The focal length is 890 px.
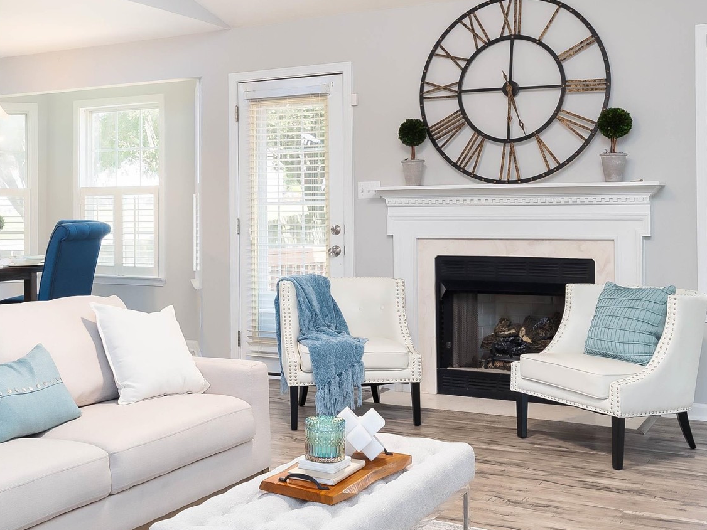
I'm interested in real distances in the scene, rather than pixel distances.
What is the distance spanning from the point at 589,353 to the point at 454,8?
229 cm

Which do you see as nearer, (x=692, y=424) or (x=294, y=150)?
(x=692, y=424)

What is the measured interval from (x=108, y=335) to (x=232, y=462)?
688mm

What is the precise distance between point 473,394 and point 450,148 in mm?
1523

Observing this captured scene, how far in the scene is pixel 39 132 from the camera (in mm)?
7777

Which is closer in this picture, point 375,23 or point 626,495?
point 626,495

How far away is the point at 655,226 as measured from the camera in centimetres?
514

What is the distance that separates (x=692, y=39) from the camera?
16.6 feet

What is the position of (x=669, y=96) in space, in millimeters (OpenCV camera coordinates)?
(1756, -944, 5101)

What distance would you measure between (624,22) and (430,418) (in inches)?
99.8

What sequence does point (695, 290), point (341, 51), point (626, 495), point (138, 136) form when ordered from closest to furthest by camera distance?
point (626, 495) < point (695, 290) < point (341, 51) < point (138, 136)

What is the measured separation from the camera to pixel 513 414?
17.7 ft

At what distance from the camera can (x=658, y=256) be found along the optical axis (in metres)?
5.14

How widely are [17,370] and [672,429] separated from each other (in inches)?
140

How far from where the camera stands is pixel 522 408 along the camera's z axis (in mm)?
4779

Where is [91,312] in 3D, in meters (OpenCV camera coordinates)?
(-1.08, 0.19, 3.62)

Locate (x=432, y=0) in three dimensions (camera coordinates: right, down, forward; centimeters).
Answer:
(49, -166, 560)

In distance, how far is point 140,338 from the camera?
3.48 meters

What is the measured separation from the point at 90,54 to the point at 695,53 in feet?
13.9

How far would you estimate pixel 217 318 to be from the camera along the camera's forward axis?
6360 millimetres

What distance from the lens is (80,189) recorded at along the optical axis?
25.3 ft

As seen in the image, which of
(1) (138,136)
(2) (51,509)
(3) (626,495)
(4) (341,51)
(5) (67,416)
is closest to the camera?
(2) (51,509)

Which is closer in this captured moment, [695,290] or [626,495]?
[626,495]
